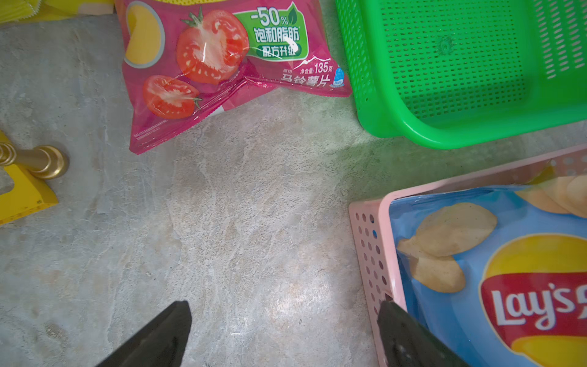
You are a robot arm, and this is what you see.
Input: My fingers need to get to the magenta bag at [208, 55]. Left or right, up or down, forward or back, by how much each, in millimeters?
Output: 56 millimeters to the left; 103 millimeters up; 113 millimeters forward
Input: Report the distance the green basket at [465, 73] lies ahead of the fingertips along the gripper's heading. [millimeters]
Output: ~278 millimeters
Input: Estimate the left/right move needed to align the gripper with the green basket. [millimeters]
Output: 263 millimeters to the right
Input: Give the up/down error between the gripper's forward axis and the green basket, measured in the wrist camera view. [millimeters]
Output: 97 millimeters up
